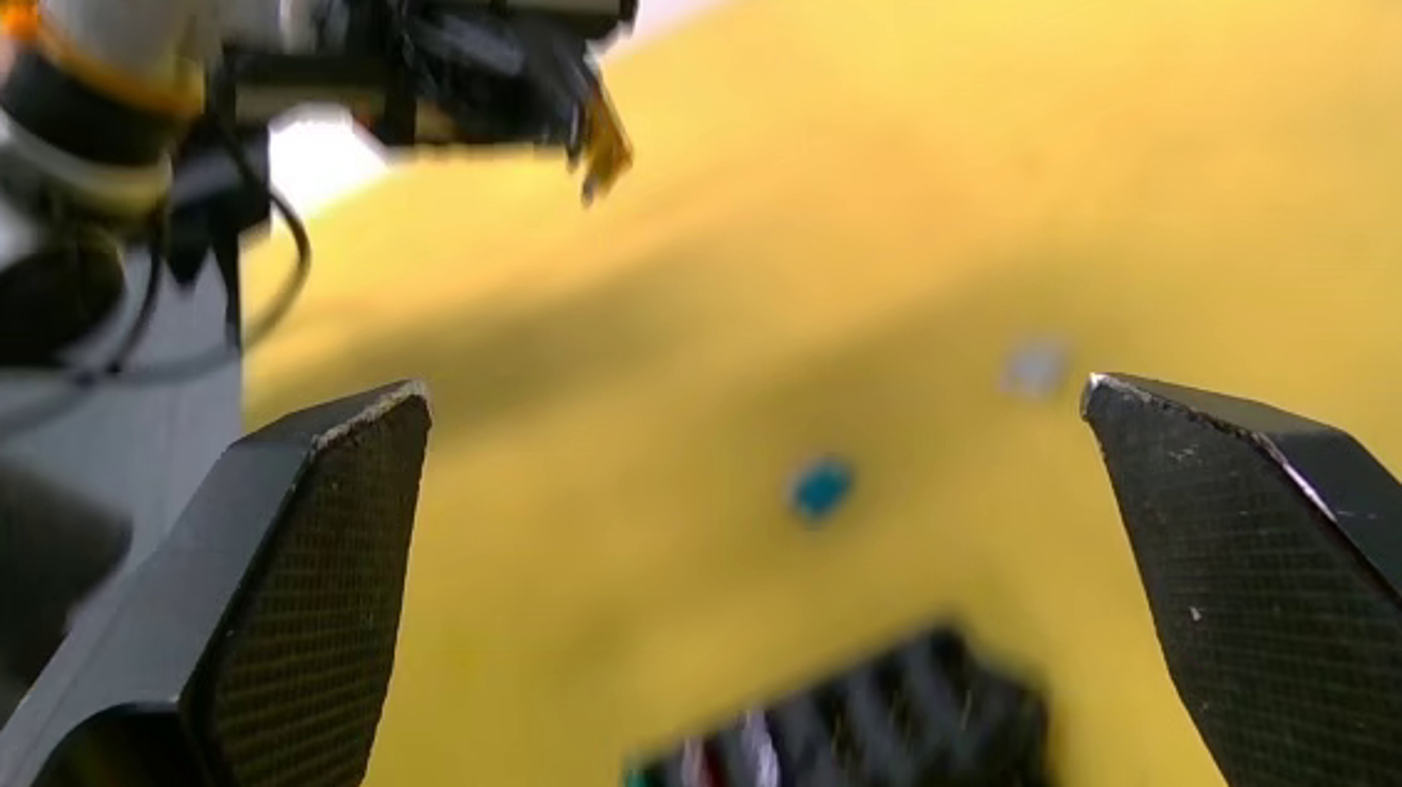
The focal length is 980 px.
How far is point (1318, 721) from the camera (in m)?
0.068
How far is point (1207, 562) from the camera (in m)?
0.082
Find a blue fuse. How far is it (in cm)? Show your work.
Location: (825, 482)
Opposite edges: (797, 512), (845, 465)
Apparent span = sqrt((845 - 797)^2 + (512 - 465)^2) = 67 px
Real span: about 2.0 cm
Depth = focal length * real span / apparent span = 980 * 2.0 / 67 = 29.3 cm
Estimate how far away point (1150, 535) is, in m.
0.092
